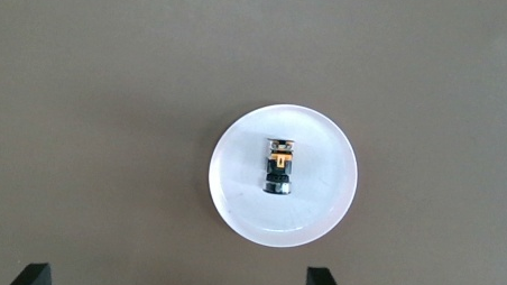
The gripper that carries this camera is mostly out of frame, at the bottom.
Where is the plate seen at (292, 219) left-right relative to the gripper fingers, and how far in cm? The lateral move that lines the hand up with the plate is 11.9 centimeters right.
Please report the distance between the lens and the plate. Give it in cm. From the viewpoint of this photo, the plate is 56.3 centimeters away.
